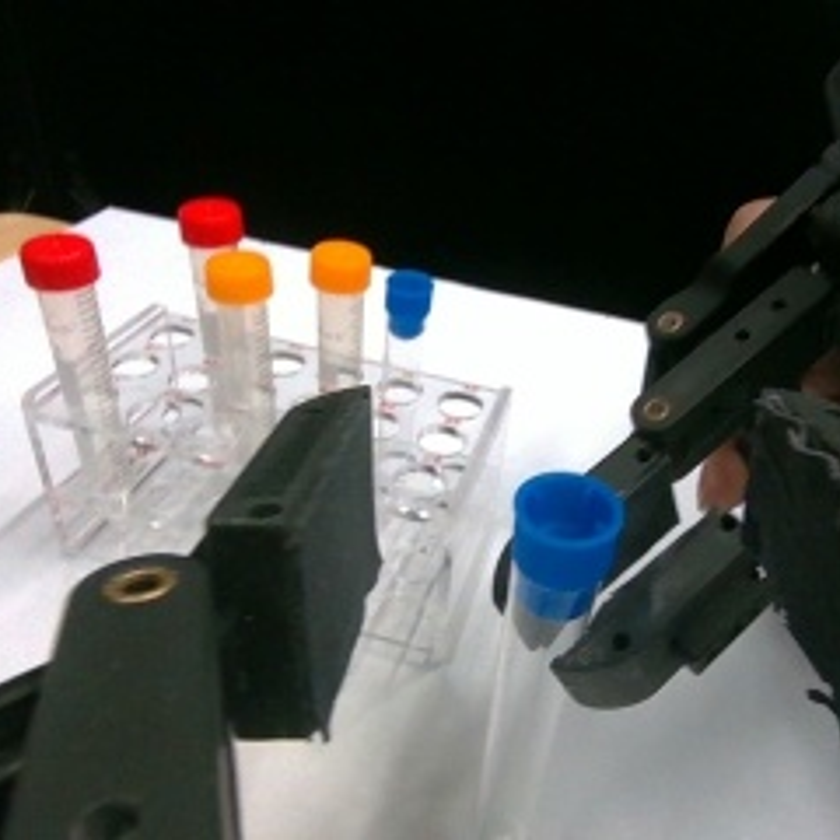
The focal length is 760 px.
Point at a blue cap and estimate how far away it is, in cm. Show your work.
Position in the image: (565, 533)
Opposite edges: (562, 618), (572, 475)
Size in pixels = √((572 - 562)² + (618 - 475)²) = 143 px
True size ≈ 2.2 cm
Distance = focal length × true size / size in pixels = 760 × 2.2 / 143 = 11.7 cm
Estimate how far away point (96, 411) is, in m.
0.26
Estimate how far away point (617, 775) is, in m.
0.25
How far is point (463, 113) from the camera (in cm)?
95.2
